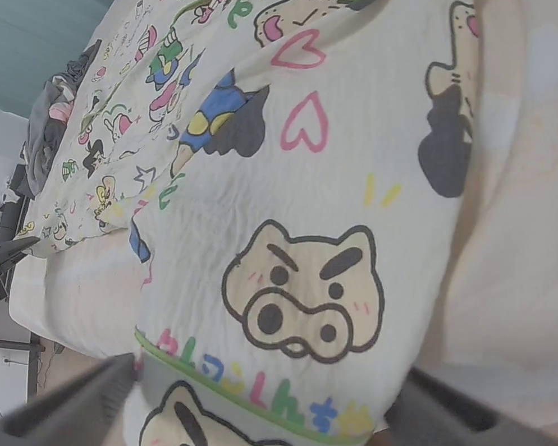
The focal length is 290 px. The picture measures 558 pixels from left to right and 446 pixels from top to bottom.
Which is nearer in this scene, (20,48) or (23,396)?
(20,48)

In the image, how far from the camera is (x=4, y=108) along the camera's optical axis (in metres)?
1.744

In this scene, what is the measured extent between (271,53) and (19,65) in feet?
8.260

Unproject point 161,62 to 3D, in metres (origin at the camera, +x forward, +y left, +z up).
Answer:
(0.217, 0.099, 0.139)

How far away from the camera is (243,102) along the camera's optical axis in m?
0.115

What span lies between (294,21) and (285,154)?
0.204ft

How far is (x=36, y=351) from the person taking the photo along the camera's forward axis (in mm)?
1879

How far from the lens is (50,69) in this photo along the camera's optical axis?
1.553m

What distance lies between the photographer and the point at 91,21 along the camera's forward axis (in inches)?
51.72

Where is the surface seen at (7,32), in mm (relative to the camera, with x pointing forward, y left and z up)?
(1157, 1748, 1252)

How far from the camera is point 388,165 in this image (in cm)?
7.9

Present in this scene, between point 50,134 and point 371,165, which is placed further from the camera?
point 50,134

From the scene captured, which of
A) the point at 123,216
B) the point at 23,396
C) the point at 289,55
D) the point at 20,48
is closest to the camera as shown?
the point at 289,55

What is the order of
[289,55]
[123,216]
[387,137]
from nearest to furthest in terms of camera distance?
[387,137]
[289,55]
[123,216]

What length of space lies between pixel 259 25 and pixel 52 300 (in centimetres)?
40.3

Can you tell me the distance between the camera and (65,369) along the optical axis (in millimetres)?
1416

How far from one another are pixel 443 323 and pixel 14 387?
3137mm

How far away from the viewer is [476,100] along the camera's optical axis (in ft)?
0.226

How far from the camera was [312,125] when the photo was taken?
0.314 feet

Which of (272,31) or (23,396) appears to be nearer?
(272,31)

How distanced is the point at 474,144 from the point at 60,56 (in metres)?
2.385

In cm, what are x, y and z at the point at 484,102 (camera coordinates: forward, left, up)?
(6.8, -5.7, 3.1)
